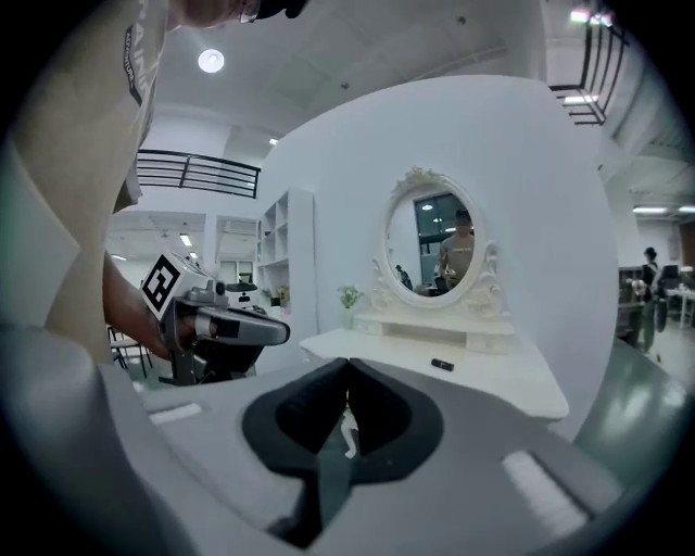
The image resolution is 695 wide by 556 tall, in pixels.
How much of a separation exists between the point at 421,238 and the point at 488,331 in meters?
0.54

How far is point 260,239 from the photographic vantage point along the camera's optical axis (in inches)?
75.55

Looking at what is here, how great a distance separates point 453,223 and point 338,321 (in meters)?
1.05

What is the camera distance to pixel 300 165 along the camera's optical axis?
177.4cm

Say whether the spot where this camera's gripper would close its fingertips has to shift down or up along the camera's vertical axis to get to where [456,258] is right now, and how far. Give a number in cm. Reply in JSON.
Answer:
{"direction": "up", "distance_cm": 13.7}

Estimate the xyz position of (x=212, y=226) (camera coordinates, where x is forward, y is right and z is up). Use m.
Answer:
(2.557, -2.655, 0.974)

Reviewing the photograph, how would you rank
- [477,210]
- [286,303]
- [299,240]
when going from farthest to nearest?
[286,303] → [299,240] → [477,210]

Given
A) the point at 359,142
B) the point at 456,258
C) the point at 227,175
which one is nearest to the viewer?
the point at 456,258

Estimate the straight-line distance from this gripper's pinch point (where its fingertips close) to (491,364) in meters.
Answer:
0.61

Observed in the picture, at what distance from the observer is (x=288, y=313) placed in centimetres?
135.1

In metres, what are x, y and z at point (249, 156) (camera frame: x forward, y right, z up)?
(3.225, -2.540, 3.043)

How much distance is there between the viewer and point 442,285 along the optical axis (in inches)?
29.28

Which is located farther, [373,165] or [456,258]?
[373,165]

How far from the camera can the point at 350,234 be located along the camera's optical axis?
1170 millimetres

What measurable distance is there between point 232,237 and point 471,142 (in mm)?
4528

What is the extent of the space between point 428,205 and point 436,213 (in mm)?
60

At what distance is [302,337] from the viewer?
1377mm

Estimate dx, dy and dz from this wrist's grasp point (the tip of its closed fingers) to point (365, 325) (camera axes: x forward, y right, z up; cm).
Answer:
(76.5, 9.5, -21.4)

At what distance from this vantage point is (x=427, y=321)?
68.5cm

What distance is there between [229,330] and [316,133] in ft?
7.39

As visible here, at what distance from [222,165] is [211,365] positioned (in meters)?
4.71

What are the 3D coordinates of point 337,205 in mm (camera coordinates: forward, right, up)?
(1275, -99, 580)

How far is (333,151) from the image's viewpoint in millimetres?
1302

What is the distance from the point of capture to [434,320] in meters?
0.69

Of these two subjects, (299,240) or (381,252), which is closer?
(381,252)

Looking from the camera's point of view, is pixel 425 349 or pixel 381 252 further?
pixel 381 252

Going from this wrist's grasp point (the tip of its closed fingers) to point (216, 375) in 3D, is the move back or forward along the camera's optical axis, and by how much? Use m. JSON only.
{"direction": "forward", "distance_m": 0.053}
